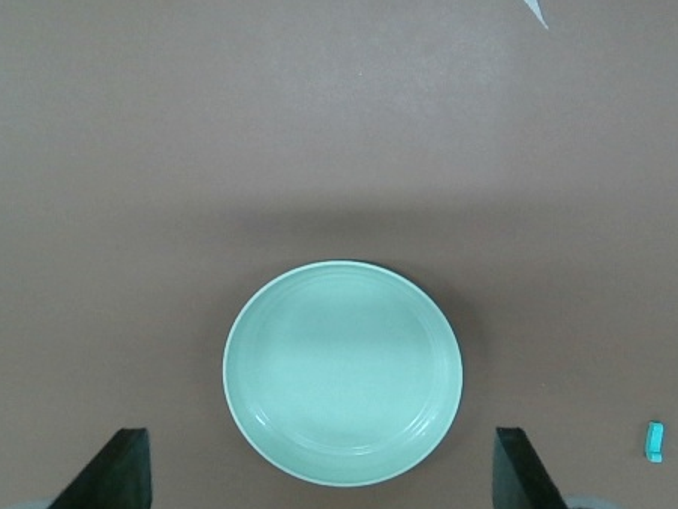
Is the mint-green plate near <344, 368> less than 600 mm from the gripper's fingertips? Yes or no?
yes
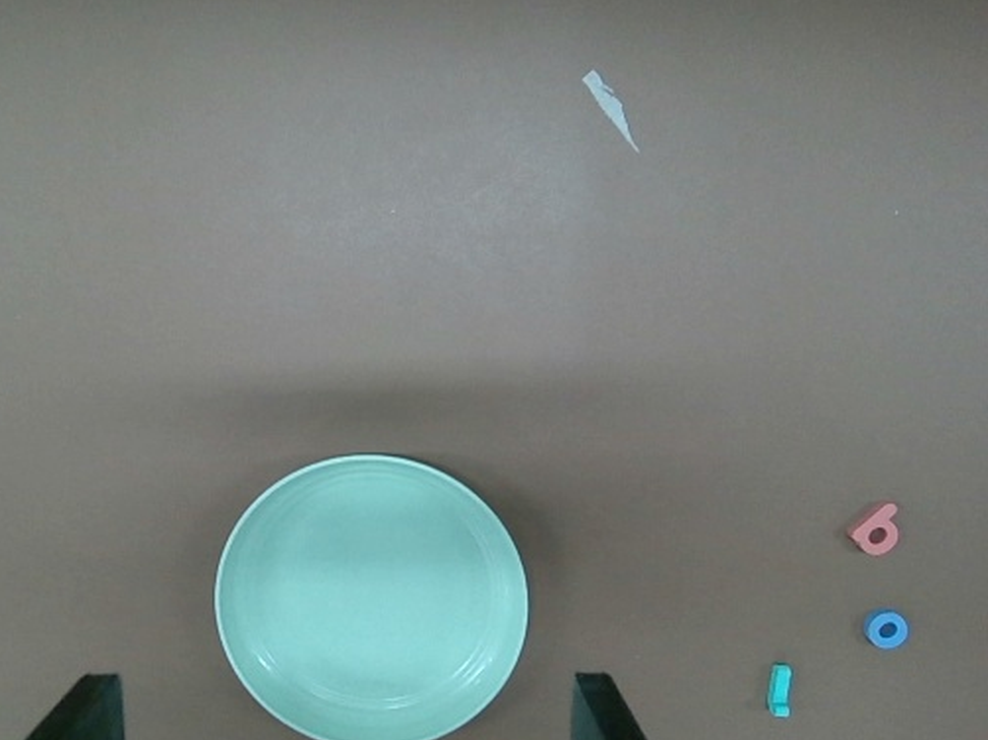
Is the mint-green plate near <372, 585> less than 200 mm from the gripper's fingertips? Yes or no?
no
